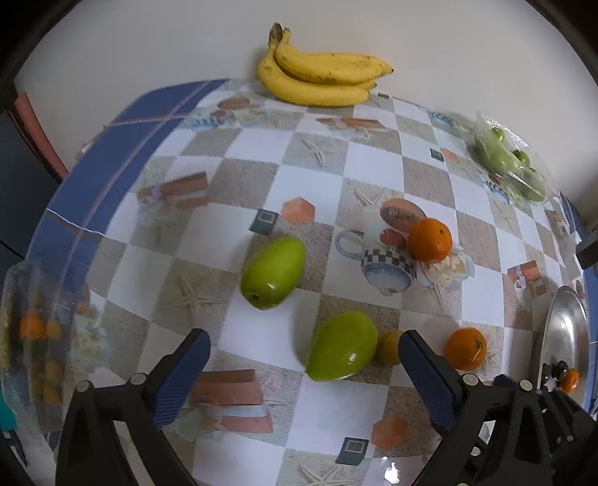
* **depth reading for the spot at pixel (146, 171) (cm):** 22.2
* **the spot at pixel (289, 457) depth from viewpoint (cm):** 12.2
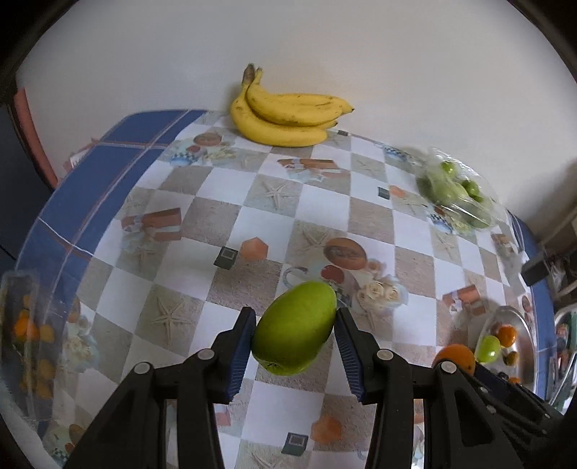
* **depth reading for the spot at pixel (111, 199) (cm):** 24.6
* **the spot at pixel (193, 325) depth from viewpoint (cm):** 19.0
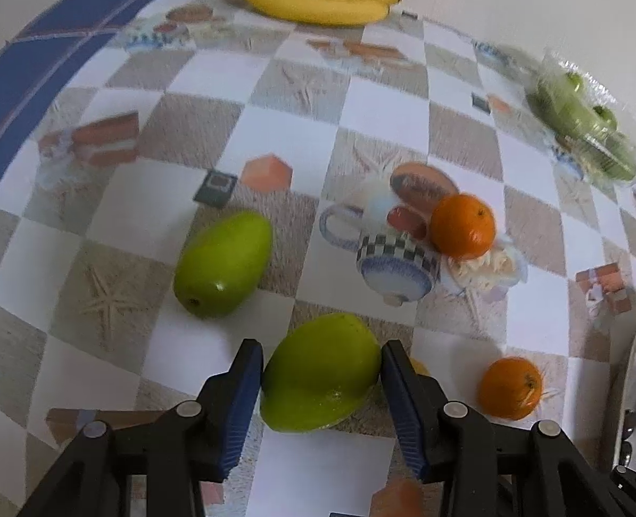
* **depth reading for the spot at pixel (442, 374) (cm):** 16.1
* **the spot at pixel (208, 210) depth from viewpoint (cm):** 17.4
